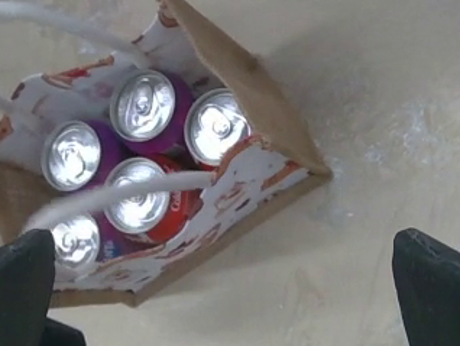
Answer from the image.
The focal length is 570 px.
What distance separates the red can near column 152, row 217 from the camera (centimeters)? 39.8 centimeters.
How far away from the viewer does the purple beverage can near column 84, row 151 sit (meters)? 0.429 meters.
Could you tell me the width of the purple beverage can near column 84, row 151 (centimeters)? 6.4 centimeters.
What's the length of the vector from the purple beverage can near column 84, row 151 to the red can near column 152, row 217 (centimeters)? 8.0 centimeters.
